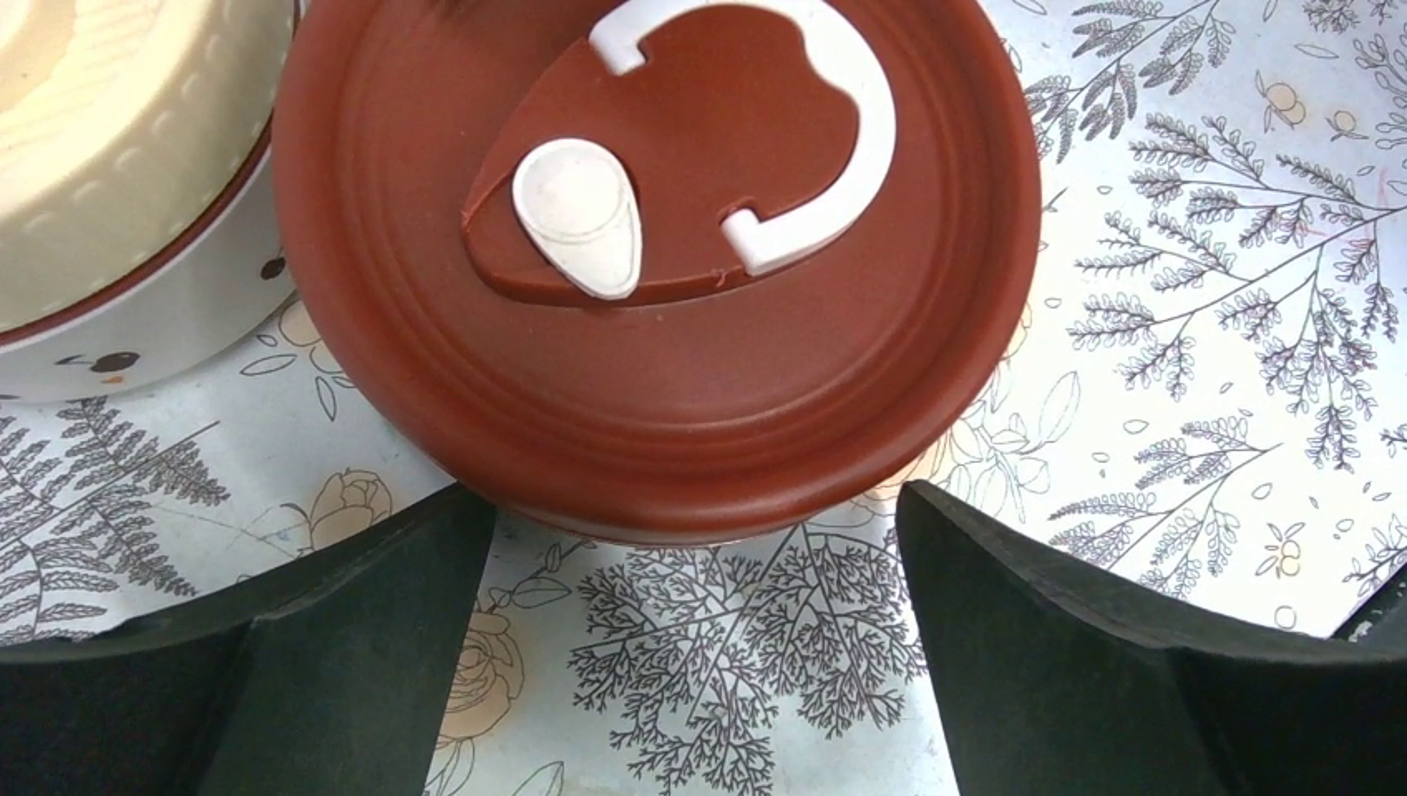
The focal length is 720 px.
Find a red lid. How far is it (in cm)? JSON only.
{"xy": [661, 214], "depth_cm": 10.1}
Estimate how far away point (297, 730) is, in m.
0.08
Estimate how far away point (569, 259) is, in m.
0.10
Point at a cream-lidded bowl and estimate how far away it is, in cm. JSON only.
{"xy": [138, 82], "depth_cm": 9.4}
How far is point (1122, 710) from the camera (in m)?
0.07
